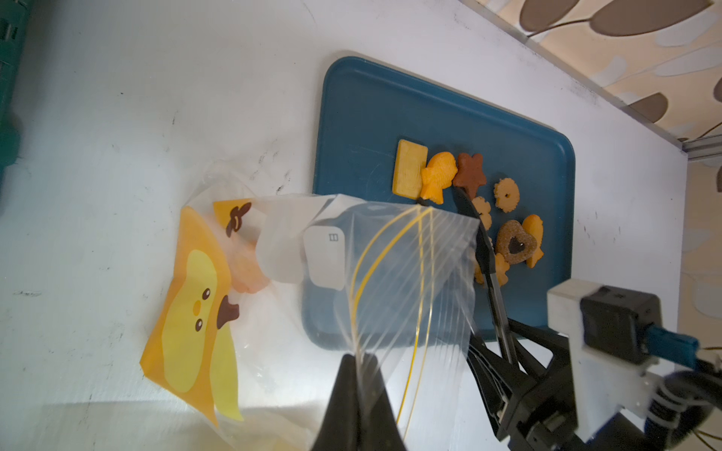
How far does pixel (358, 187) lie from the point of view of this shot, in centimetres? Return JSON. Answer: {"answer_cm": 25.5}
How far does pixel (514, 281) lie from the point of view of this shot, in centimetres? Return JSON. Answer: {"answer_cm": 33.0}
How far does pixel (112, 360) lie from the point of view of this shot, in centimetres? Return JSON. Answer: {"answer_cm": 18.7}
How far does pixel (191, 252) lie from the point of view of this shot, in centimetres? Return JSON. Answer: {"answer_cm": 19.0}
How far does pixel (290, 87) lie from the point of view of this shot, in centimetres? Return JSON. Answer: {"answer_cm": 23.7}
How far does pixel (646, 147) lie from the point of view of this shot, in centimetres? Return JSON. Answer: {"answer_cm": 46.1}
